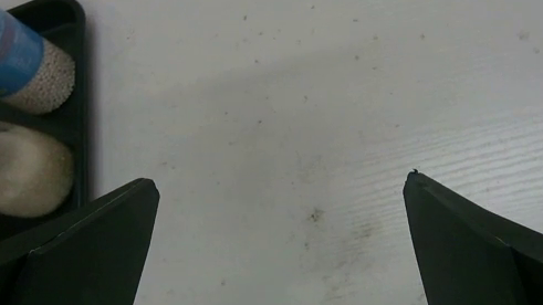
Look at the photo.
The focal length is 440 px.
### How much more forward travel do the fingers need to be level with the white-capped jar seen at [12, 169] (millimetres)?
80 mm in the pointing direction.

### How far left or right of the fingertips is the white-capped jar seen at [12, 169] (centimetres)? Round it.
18 cm to the left or so.

